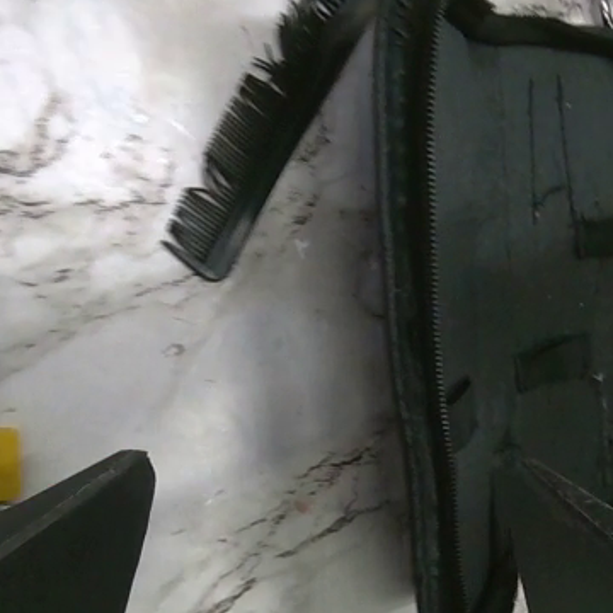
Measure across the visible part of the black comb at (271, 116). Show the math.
True size: about 2.3 cm
Edges: (234, 95), (302, 133)
Size in pixels = sqrt((302 - 234)^2 + (133 - 95)^2) = 78 px
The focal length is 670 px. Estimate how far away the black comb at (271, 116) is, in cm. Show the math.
Depth = focal length * true size / size in pixels = 670 * 2.3 / 78 = 19.8 cm
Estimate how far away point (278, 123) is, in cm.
19.6
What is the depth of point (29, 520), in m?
0.101
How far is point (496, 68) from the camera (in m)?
0.239
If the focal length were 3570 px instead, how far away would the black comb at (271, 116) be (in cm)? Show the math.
Depth = focal length * true size / size in pixels = 3570 * 2.3 / 78 = 105.3 cm
